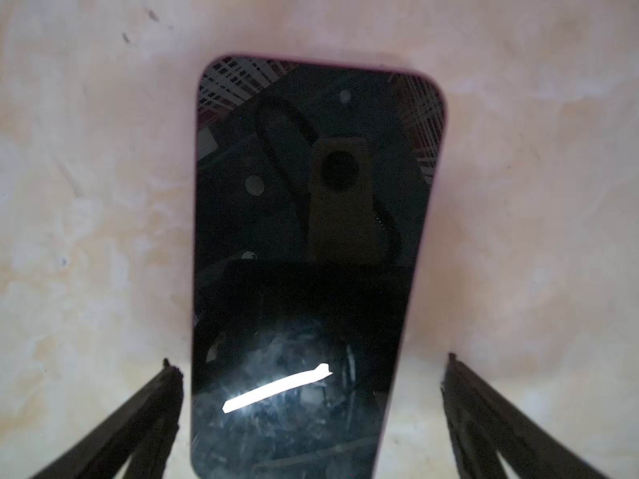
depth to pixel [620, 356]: 9.4 centimeters
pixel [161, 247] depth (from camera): 9.6 centimeters
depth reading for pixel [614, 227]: 8.6 centimeters
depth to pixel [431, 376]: 10.0 centimeters
